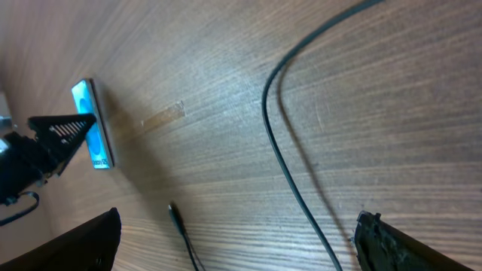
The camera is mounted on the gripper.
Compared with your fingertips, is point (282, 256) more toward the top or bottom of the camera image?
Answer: bottom
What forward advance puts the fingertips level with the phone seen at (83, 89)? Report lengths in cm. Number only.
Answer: 30.4
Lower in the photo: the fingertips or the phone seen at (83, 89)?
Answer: the fingertips
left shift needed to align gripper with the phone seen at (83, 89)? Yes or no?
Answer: yes
